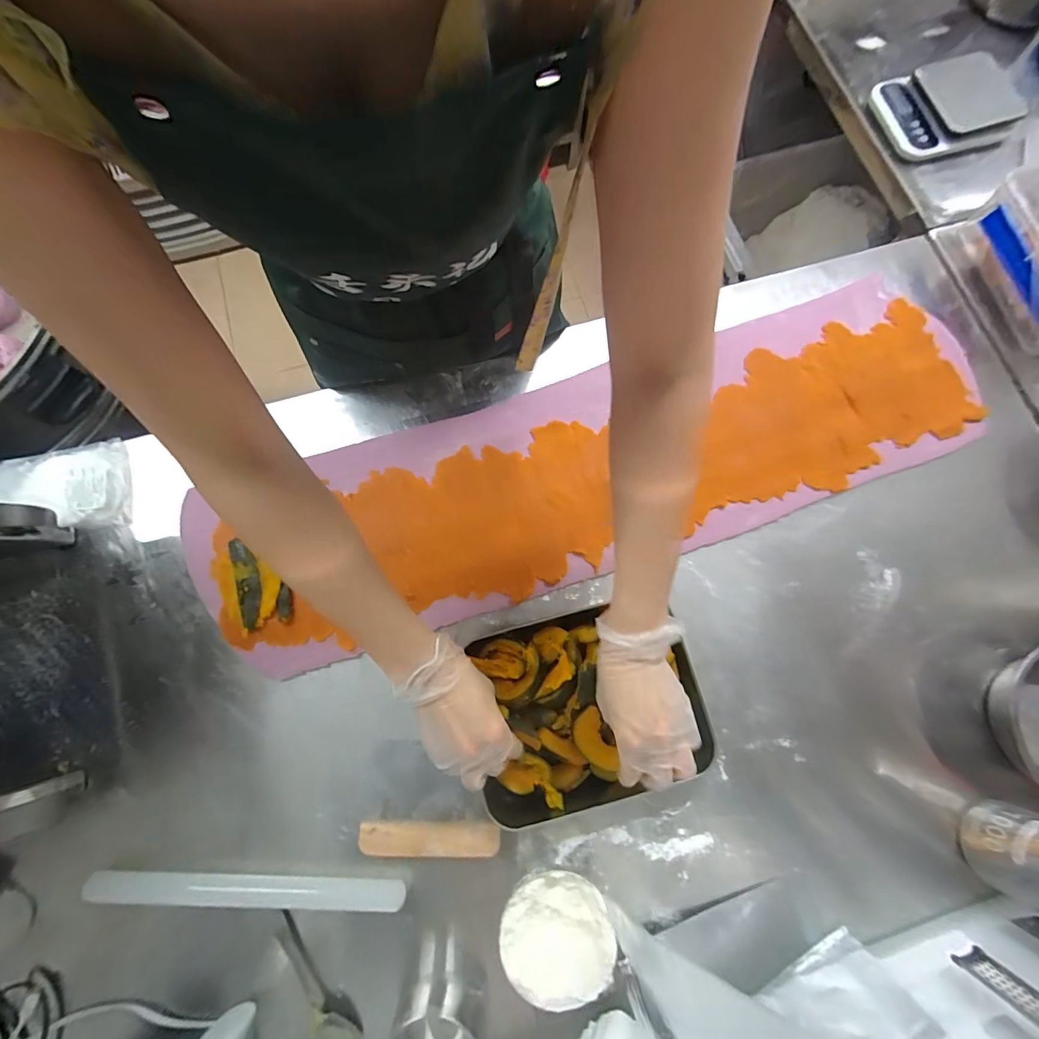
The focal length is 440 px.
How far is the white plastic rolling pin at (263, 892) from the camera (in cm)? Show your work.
Endpoints: (82, 886), (406, 896)
Real span ≈ 33.3 cm
Apparent span = √((406 - 82)² + (896 - 886)²) = 324 px
Distance = focal length × real span / apparent span = 440 × 33.3 / 324 = 45.2 cm
